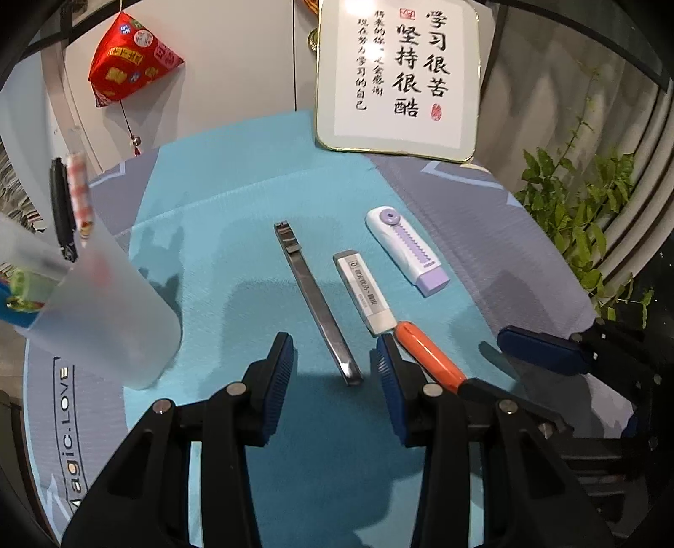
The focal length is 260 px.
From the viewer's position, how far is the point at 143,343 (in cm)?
10.6

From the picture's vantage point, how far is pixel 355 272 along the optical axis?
0.16 metres

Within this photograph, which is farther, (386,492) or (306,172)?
(306,172)

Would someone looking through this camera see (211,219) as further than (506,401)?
Yes

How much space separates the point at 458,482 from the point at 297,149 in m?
0.30

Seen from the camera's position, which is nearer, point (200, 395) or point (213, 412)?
point (213, 412)

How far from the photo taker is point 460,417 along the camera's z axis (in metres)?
0.06

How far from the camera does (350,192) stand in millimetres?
222

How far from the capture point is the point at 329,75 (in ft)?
0.70

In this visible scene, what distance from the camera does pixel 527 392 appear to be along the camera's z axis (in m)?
0.12

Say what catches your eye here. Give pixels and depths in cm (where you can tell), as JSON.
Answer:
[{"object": "framed calligraphy board", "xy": [398, 76], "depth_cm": 21.4}, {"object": "metal clip bar", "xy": [316, 300], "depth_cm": 15.6}, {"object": "red pouch", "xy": [130, 58]}, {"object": "white eraser", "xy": [365, 291], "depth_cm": 15.5}, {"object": "orange utility knife", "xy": [429, 353], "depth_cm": 13.3}, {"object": "frosted pen cup", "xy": [84, 304]}]

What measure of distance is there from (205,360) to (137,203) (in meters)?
0.21

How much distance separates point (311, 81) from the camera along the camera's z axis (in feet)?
1.48

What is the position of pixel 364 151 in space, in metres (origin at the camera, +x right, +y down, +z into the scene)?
(0.028, -0.136, 0.261)

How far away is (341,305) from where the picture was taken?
16.0cm

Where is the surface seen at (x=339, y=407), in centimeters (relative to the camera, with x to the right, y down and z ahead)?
(0.1, 7.0, 12.5)

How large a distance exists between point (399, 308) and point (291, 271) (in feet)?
0.25

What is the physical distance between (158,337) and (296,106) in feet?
1.85
